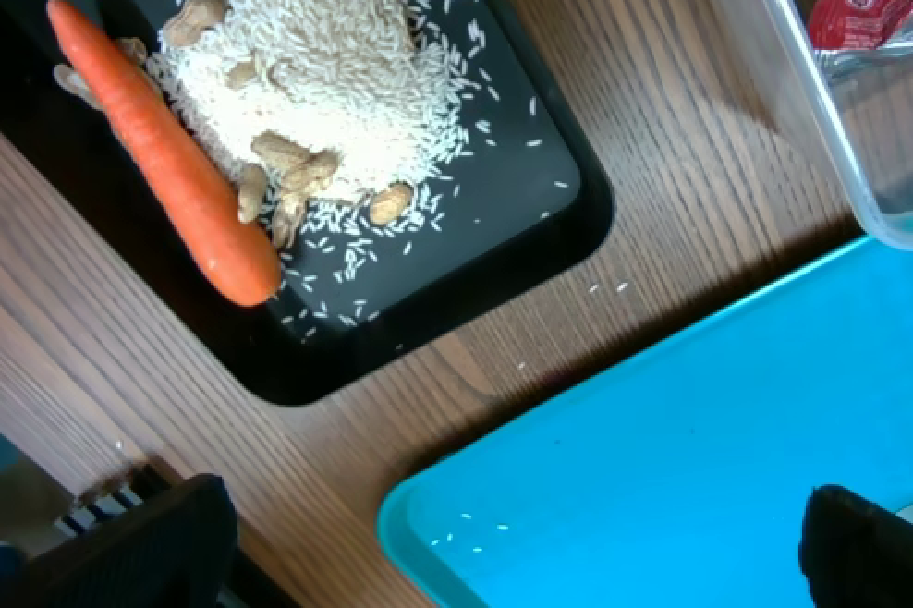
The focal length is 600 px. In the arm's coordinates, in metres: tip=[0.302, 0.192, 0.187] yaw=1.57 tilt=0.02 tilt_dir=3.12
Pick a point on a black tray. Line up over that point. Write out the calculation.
Black tray: at (523, 226)
Spot straight below the gripper: (518, 187)
Offset right in the picture ≈ 0.002 m
Offset up in the picture ≈ -0.019 m
Picture right, in the arm's axes = (cos(yaw), sin(yaw)) = (cos(1.57), sin(1.57)) = (0.001, 1.000)
Picture up, in the arm's axes = (-sin(yaw), cos(yaw)) = (-1.000, 0.001)
Move = offset right × picture right + offset up × picture up = 0.002 × (0.001, 1.000) + (-0.019) × (-1.000, 0.001) = (0.019, 0.002) m
Goal = tip + move = (0.302, 0.192) + (0.019, 0.002) = (0.321, 0.194) m
Distance to move = √(0.019² + 0.002²) = 0.019 m
Lined up before the move (within 0.02 m)? 0.019 < 0.02, so yes
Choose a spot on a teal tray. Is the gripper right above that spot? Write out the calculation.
Teal tray: at (897, 377)
Spot straight below the gripper: (518, 187)
Offset right in the picture ≈ 0.198 m
Offset up in the picture ≈ -0.099 m
Picture right, in the arm's axes = (cos(yaw), sin(yaw)) = (cos(1.57), sin(1.57)) = (0.001, 1.000)
Picture up, in the arm's axes = (-sin(yaw), cos(yaw)) = (-1.000, 0.001)
Move = offset right × picture right + offset up × picture up = 0.198 × (0.001, 1.000) + (-0.099) × (-1.000, 0.001) = (0.099, 0.198) m
Goal = tip + move = (0.302, 0.192) + (0.099, 0.198) = (0.401, 0.390) m
Distance to move = √(0.099² + 0.198²) = 0.221 m
Lined up (within 0.02 m)? 0.221 ≥ 0.02, so no
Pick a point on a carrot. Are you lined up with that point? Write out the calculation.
Carrot: at (231, 250)
Spot straight below the gripper: (518, 187)
Offset right in the picture ≈ -0.123 m
Offset up in the picture ≈ -0.021 m
Picture right, in the arm's axes = (cos(yaw), sin(yaw)) = (cos(1.57), sin(1.57)) = (0.001, 1.000)
Picture up, in the arm's axes = (-sin(yaw), cos(yaw)) = (-1.000, 0.001)
Move = offset right × picture right + offset up × picture up = -0.123 × (0.001, 1.000) + (-0.021) × (-1.000, 0.001) = (0.021, -0.123) m
Goal = tip + move = (0.302, 0.192) + (0.021, -0.123) = (0.323, 0.069) m
Distance to move = √(0.021² + (-0.123)²) = 0.125 m
Lined up (within 0.02 m)? 0.125 ≥ 0.02, so no
